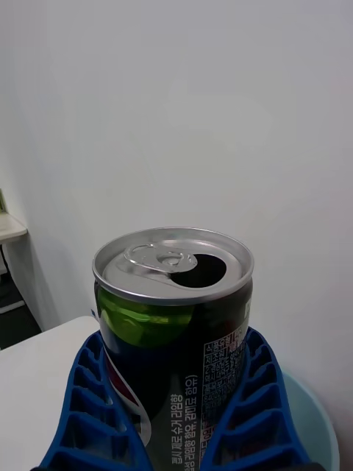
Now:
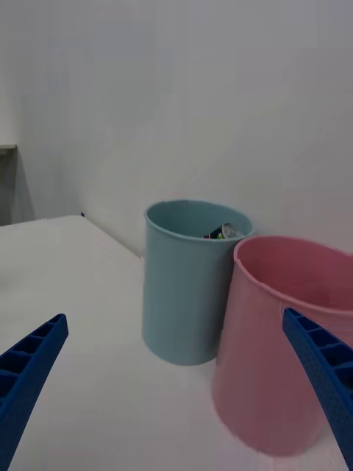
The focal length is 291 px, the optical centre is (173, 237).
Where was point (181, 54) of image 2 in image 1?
[158, 137]
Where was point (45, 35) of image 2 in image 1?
[27, 128]
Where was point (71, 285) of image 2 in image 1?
out of view
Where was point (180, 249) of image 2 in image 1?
out of view
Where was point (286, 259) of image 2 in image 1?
out of view
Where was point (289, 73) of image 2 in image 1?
[342, 159]
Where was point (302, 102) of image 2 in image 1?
out of view
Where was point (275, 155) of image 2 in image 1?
[342, 296]
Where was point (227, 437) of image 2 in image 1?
out of view
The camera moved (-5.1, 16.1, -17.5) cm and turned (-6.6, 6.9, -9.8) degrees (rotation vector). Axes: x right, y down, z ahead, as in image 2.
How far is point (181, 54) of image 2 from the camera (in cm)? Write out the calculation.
Same point in image 1: (158, 137)
Lens distortion: too large to triangulate
Estimated depth ≈ 52.5 cm
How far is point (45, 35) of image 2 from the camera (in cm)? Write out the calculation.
Same point in image 1: (27, 128)
Lens distortion: too large to triangulate
Estimated depth ≈ 94.7 cm
